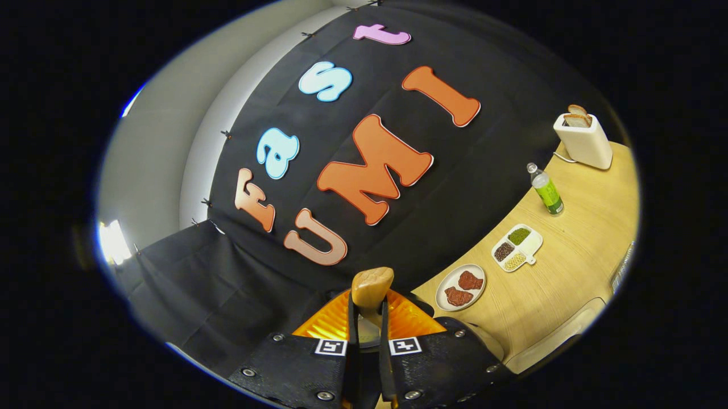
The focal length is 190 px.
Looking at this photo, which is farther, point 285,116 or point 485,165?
point 285,116

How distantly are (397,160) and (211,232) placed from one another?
49.55 inches

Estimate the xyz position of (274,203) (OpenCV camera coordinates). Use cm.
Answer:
(-44.8, -2.7, 81.2)

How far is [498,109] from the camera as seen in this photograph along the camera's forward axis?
44.5cm

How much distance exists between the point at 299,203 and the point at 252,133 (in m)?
0.49

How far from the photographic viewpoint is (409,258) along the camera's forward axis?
758 millimetres

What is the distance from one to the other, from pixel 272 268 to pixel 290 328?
0.44 m

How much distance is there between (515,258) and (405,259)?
474mm

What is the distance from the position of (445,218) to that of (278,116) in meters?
0.87

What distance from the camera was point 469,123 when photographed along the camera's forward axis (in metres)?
0.50

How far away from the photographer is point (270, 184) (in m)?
0.78

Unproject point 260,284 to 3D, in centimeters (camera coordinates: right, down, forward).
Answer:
(-58.5, 48.2, 80.6)

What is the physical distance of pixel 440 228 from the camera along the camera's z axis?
0.67m

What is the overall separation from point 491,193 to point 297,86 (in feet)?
3.13

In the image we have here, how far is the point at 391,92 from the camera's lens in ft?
1.72

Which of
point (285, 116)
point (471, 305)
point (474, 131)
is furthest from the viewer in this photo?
point (285, 116)

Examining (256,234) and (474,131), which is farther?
(256,234)

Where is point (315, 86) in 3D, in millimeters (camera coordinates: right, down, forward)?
(-204, -570, 565)

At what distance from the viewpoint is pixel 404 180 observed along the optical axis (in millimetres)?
636

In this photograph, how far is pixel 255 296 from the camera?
71.8 cm

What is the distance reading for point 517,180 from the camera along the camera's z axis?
1.731 feet

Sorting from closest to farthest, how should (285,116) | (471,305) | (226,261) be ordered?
(471,305) → (285,116) → (226,261)

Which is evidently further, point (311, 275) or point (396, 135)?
point (311, 275)
